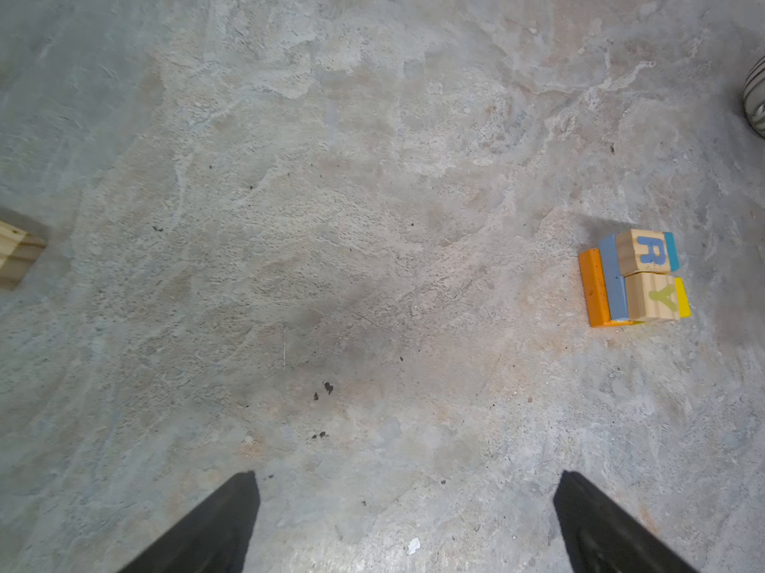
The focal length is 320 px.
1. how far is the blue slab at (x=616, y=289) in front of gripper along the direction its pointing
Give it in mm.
157mm
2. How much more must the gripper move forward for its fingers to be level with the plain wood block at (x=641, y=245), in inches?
6.2in
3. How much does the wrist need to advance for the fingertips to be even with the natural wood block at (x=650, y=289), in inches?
5.5in
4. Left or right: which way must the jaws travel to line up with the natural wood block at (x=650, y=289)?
Right
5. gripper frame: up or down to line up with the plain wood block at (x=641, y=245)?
Up
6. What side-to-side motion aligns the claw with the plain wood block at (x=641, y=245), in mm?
169mm to the right
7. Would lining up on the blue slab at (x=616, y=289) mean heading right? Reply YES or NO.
YES
